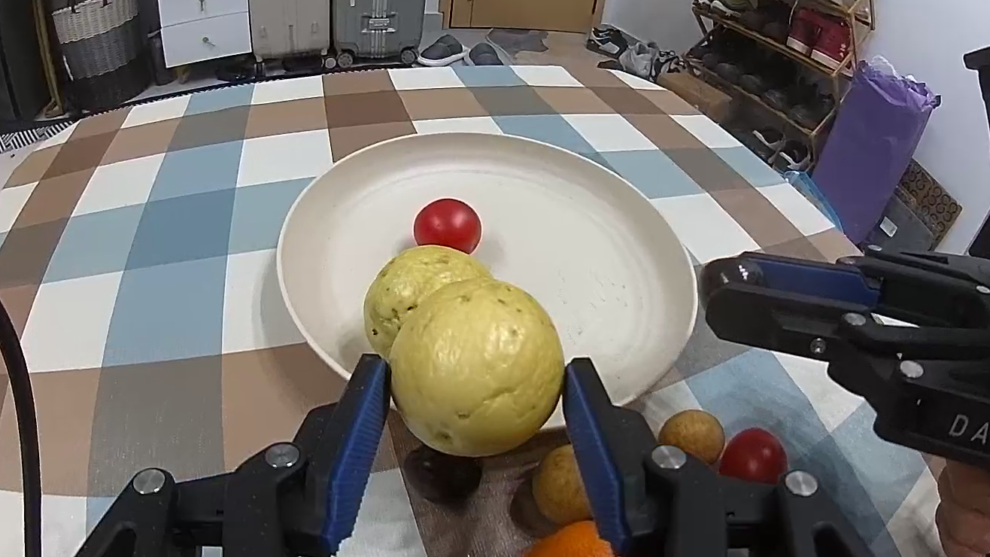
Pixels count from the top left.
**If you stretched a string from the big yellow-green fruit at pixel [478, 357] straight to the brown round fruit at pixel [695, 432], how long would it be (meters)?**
Approximately 0.116 m

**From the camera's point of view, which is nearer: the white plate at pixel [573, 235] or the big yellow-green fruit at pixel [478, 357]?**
The big yellow-green fruit

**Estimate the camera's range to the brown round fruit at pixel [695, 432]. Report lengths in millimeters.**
Approximately 161 mm

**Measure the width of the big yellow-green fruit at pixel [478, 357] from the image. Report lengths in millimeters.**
Approximately 44 mm

